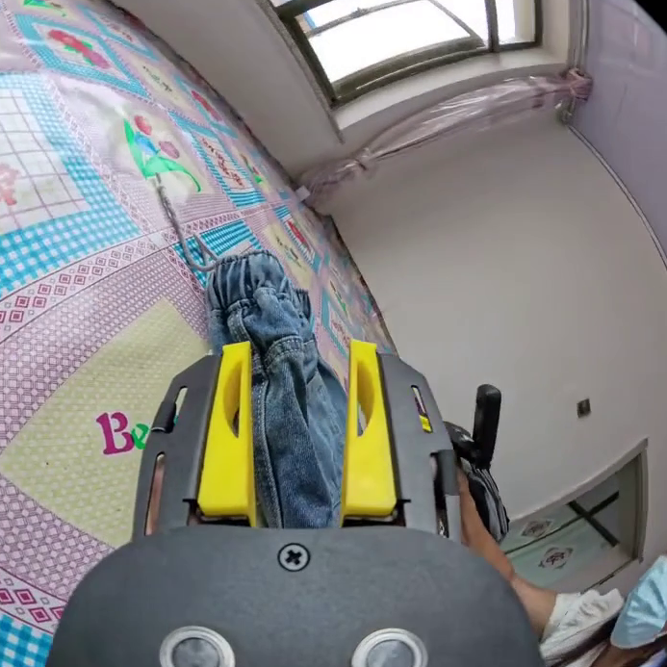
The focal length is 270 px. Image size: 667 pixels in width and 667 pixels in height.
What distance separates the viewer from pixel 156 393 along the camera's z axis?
0.530 ft

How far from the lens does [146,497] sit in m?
0.05

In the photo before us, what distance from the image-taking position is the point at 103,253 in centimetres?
16.0

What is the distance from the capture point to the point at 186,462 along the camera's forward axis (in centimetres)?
6.3

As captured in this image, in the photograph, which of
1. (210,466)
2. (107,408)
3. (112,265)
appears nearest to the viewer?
(210,466)

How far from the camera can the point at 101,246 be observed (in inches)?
6.26

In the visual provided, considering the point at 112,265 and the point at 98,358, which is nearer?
the point at 98,358

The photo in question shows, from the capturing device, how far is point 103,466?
0.333 ft

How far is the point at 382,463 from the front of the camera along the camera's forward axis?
7.0 cm

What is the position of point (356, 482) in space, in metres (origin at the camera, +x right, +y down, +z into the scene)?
(0.007, 0.039, 0.065)

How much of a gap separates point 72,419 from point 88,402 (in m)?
0.01

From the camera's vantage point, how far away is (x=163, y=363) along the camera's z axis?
0.588 ft

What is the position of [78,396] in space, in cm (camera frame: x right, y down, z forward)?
(-14.3, 3.3, 10.6)

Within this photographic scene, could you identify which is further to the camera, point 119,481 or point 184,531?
point 119,481

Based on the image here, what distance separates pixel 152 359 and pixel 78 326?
6.1 cm

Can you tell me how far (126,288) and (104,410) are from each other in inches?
4.01

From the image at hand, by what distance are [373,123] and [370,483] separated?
5.834ft

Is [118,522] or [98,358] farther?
[98,358]

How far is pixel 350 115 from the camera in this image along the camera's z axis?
4.186 ft

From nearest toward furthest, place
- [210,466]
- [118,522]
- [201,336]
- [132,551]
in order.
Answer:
[132,551] → [210,466] → [118,522] → [201,336]

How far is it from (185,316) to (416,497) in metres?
0.24

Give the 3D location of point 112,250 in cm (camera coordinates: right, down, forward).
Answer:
(-17.9, -7.2, 16.9)

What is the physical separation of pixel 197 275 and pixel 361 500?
0.931 feet
